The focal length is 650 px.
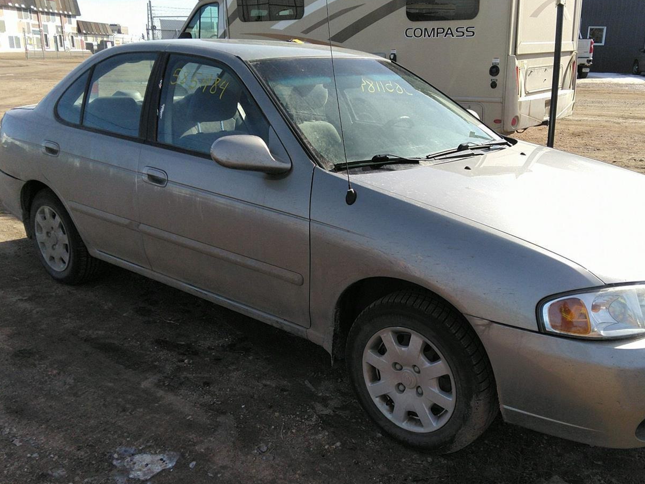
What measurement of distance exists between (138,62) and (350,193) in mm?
2046

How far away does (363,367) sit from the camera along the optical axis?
3.04 metres

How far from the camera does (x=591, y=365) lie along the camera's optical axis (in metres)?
2.32

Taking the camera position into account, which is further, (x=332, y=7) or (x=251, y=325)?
(x=332, y=7)

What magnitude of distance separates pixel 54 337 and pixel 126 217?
88 cm

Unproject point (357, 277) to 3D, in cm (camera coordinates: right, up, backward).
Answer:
(16, -16, -295)

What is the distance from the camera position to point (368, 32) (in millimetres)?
9106

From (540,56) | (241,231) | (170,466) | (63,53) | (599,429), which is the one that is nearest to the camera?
(599,429)

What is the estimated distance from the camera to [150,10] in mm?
45197

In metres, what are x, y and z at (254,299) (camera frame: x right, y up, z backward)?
(-0.36, -0.31, -3.51)

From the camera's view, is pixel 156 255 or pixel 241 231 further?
pixel 156 255

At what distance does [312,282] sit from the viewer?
124 inches

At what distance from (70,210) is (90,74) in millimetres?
951

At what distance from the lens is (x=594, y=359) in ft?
7.61

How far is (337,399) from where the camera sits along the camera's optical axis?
11.2ft

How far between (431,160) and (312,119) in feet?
2.19

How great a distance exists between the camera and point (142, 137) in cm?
402

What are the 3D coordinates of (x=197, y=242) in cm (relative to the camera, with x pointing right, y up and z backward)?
(-70, -1, -368)

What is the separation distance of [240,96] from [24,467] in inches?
82.6

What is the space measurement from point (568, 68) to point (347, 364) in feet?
27.1

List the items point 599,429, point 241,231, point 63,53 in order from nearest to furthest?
point 599,429 → point 241,231 → point 63,53

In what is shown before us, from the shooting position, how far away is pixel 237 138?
321cm

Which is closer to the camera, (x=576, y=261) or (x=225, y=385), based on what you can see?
(x=576, y=261)
